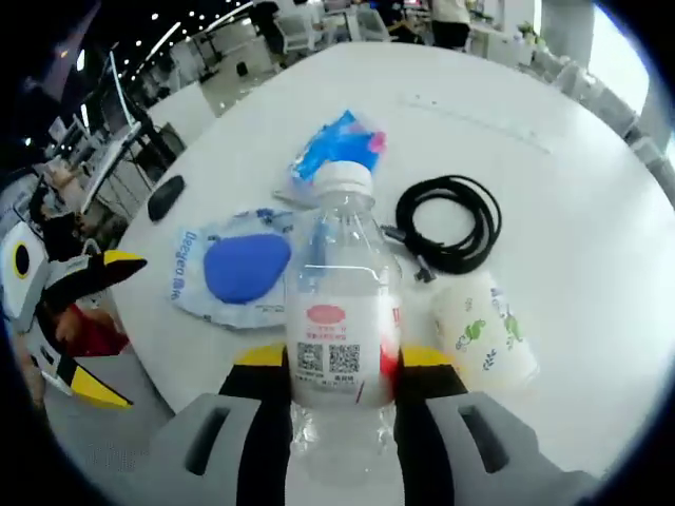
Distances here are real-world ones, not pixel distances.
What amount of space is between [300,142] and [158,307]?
0.314 m

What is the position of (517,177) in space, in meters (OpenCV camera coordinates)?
(0.227, -0.092, 0.214)

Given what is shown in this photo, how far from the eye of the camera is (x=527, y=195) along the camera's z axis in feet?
0.656

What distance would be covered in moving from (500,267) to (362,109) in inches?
12.62

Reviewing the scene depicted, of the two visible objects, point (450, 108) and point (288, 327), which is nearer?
point (288, 327)

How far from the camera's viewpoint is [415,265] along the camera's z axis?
7.54 inches

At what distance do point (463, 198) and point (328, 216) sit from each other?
0.583ft

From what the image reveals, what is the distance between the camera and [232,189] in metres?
0.289

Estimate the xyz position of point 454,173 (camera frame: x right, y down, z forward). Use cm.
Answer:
(13.3, -8.9, 23.2)

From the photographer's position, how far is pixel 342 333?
0.257 ft

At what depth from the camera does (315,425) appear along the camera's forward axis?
0.255ft

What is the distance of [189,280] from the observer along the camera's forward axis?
21.6 cm

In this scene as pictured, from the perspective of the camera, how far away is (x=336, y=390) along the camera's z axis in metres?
0.075

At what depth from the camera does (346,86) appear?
389 millimetres

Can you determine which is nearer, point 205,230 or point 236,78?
point 205,230

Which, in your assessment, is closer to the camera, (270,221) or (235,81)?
(270,221)

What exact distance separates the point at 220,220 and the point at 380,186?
0.643 ft

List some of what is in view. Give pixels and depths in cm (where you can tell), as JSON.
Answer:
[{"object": "cable", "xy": [448, 225]}, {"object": "table", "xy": [548, 178]}, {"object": "crinkled pouch", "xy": [341, 148], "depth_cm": 24.5}, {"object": "packet", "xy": [234, 270], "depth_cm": 20.9}, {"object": "bottle", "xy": [342, 317], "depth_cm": 7.9}]
